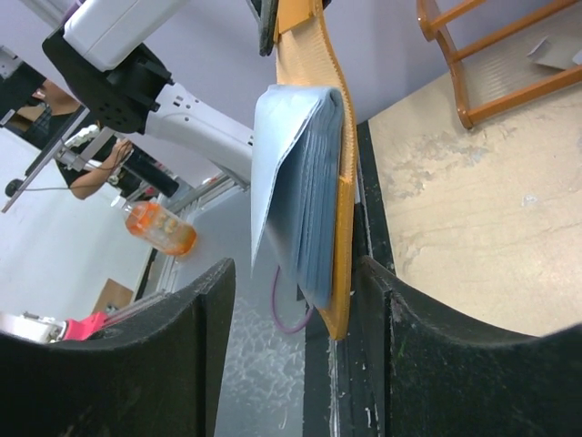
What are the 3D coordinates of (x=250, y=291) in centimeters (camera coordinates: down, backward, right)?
(12.6, -66.0, -8.6)

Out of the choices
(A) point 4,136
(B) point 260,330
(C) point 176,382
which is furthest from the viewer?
(A) point 4,136

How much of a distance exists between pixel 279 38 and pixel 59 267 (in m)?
2.87

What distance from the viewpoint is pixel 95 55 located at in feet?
1.22

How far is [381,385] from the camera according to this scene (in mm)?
99

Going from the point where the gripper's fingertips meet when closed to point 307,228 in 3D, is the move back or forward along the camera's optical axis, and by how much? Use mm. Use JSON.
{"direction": "back", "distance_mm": 32}

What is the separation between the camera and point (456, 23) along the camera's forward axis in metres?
0.60

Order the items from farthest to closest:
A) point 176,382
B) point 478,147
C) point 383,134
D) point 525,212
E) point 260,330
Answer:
point 383,134, point 260,330, point 478,147, point 525,212, point 176,382

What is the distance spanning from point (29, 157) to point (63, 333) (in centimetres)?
232.7

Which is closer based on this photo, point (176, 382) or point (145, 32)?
point (176, 382)

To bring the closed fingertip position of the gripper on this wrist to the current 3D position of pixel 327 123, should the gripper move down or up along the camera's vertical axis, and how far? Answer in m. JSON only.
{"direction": "up", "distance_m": 0.047}

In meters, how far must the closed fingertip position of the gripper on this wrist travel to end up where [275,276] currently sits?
0.49

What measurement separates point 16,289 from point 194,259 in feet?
6.81

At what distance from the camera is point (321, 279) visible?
0.12 m

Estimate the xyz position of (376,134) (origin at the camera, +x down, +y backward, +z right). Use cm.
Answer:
(-17.1, -68.6, 15.4)

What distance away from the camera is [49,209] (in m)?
2.53

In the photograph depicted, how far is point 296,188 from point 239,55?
2.156 ft

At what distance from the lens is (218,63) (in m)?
0.70

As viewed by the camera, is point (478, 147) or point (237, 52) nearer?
point (478, 147)

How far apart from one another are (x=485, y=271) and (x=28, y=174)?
48.41 inches

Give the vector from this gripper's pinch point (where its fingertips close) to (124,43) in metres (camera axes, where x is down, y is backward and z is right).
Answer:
(-0.198, -0.208, -0.174)

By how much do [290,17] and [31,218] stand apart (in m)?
2.94

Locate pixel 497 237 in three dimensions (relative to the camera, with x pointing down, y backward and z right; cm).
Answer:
(1.6, -42.2, 23.9)

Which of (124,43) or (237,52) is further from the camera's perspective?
(237,52)

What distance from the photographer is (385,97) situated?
2.414 feet

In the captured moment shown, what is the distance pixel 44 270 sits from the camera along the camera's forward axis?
2.38 metres

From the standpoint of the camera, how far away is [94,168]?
1.50 meters
